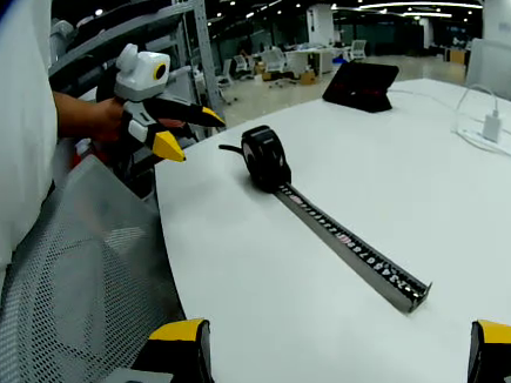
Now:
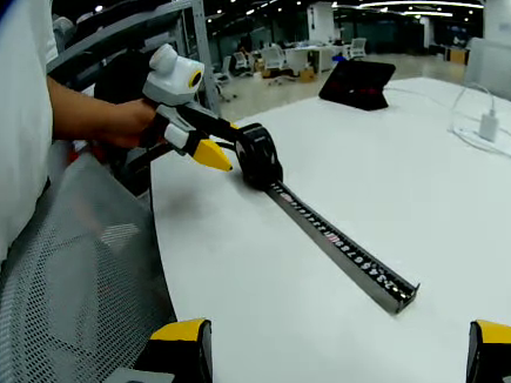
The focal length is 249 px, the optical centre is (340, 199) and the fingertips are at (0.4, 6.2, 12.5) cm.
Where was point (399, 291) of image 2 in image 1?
[412, 290]
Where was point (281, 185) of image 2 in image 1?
[289, 187]
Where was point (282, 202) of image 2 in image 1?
[291, 204]
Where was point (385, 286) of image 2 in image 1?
[398, 285]
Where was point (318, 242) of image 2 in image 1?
[330, 243]
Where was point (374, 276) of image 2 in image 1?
[386, 276]
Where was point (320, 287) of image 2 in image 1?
[328, 287]
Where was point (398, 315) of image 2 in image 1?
[411, 314]
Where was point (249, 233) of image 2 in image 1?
[257, 234]
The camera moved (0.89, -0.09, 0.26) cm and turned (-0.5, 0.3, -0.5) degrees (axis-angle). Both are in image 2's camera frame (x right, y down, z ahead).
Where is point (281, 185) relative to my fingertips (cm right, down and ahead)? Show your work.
In image 1: (289, 187)
Lens distortion: small
Corrected for the turn = (289, 187) rotated by (0.5, -0.3, 0.5) degrees = (288, 184)
Disparity in x = 288 - 281 = 7 px, too small to triangulate
Estimated depth ~ 33.7 cm
Right of the camera ~ -8.1 cm
Down from the camera ~ -2.0 cm
From the fingertips = (right, down, depth) - fingertips = (-8.1, -2.0, 33.7) - (0.4, 6.2, 12.5) = (-8.5, -8.2, 21.2) cm
If I closed now, would that point be between the fingertips? no
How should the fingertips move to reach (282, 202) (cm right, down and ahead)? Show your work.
In image 1: (291, 204)
Lens distortion: small
Corrected for the turn = (291, 204) rotated by (0.5, -0.3, 0.5) degrees = (290, 201)
Disparity in x = 290 - 282 = 8 px, too small to triangulate
Estimated depth ~ 31.0 cm
Right of the camera = (x - centre x) * depth / focal length = (282 - 340) * 31.0 / 249 = -7.2 cm
Down from the camera = (y - centre y) * depth / focal length = (202 - 199) * 31.0 / 249 = 0.4 cm
From the fingertips = (right, down, depth) - fingertips = (-7.2, 0.4, 31.0) - (0.4, 6.2, 12.5) = (-7.6, -5.8, 18.5) cm
If I closed now, would that point be between the fingertips? no
